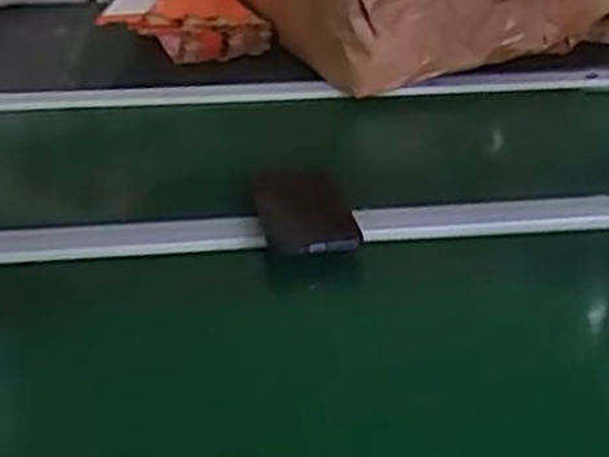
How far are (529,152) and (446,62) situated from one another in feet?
0.494

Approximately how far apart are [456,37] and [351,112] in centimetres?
15.3

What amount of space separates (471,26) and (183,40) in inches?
14.56

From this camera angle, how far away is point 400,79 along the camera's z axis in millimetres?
1051

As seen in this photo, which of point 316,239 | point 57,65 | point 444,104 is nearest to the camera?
point 316,239

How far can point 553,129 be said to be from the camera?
110.5cm

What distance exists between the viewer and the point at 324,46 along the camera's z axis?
107.3cm

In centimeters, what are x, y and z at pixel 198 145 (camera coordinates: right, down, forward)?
(-21.0, -16.7, 185.9)

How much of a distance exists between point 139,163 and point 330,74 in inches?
32.12

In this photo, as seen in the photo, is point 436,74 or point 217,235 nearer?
point 217,235

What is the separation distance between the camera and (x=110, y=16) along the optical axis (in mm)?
1222

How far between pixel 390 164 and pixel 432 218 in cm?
32.0

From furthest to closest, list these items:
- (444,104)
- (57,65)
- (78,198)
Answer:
(78,198) > (57,65) > (444,104)

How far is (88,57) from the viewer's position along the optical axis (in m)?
1.255

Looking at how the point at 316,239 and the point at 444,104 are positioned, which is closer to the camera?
the point at 316,239

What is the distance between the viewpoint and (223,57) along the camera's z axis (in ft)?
3.895

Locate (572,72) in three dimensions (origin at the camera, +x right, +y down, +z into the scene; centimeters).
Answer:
(33.7, -19.6, 113.0)

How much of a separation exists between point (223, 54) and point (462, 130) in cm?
32.6

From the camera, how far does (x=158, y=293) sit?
138.8 cm

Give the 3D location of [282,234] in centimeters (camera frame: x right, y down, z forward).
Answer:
(-1.7, 0.5, 73.4)

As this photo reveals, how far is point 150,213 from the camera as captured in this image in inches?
72.46

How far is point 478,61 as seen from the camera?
43.01 inches

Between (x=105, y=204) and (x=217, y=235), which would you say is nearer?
(x=217, y=235)
